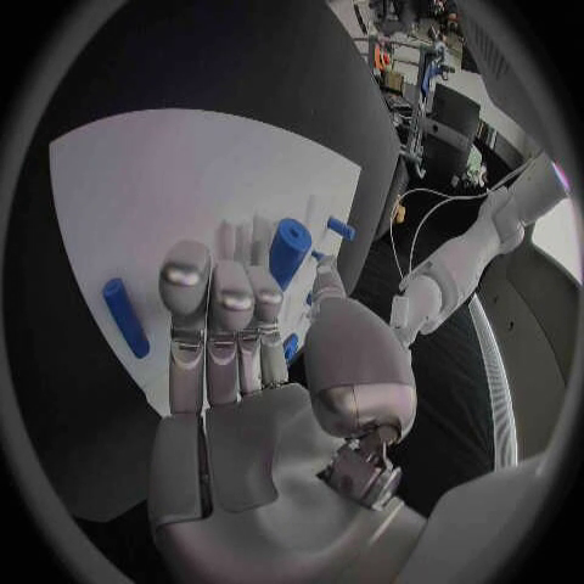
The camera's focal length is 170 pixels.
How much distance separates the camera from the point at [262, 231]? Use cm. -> 15.6
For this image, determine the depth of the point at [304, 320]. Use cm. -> 36.6
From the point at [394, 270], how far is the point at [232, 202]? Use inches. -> 96.9
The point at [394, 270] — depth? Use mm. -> 2014
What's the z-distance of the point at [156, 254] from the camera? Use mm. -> 89
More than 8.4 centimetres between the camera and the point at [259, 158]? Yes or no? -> Yes.
